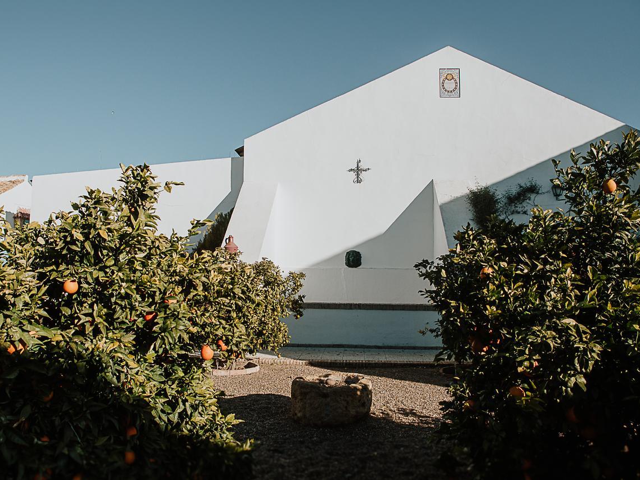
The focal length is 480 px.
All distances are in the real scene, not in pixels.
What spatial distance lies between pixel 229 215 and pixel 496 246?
9691mm

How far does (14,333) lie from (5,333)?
5cm

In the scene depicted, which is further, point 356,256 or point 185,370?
point 356,256

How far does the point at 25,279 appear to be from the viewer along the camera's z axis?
112 inches

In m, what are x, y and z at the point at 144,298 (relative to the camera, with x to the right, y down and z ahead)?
(-1.17, 0.39, 3.19)

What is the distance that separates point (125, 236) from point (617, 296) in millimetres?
3223

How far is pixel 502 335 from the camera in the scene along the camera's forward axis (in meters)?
3.29

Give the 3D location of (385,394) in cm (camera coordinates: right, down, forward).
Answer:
(91, 215, 672)

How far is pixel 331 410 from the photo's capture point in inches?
197

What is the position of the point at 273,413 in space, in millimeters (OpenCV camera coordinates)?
(-544, 2021, 5599)

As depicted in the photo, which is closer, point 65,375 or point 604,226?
point 65,375

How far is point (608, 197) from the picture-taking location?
141 inches

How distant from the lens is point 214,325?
3569 millimetres

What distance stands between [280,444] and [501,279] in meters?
2.58

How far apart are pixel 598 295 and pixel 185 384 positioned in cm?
284

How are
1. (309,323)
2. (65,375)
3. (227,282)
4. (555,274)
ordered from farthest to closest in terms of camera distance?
(309,323) → (227,282) → (555,274) → (65,375)

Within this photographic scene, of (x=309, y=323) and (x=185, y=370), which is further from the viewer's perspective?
(x=309, y=323)

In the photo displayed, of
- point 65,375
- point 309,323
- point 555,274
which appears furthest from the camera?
point 309,323

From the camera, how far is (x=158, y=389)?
3225mm

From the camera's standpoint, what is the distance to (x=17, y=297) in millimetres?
2700

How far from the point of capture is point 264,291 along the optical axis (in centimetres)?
804

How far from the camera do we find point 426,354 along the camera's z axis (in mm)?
10232

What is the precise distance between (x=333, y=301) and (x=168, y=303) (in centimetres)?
863
